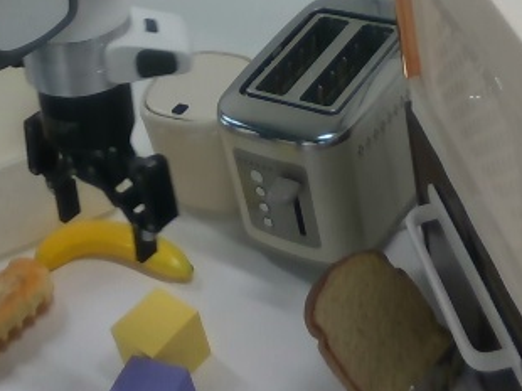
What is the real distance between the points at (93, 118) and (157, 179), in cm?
7.1
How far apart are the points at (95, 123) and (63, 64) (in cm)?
6.1
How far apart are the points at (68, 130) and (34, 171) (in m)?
0.119
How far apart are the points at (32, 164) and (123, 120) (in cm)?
13.1
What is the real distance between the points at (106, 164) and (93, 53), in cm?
11.2
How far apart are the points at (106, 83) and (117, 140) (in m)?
0.058
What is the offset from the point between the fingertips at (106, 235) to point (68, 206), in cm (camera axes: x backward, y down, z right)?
-1.7, -2.2, -3.5
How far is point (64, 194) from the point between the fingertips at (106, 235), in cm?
5.1
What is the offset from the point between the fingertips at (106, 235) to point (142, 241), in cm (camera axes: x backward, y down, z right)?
4.4, -0.2, 3.2
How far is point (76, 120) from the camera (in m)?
0.781
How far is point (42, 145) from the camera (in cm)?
87.9
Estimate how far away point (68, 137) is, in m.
0.791
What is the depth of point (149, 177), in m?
0.792
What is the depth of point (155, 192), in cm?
80.1
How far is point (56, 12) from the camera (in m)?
0.689
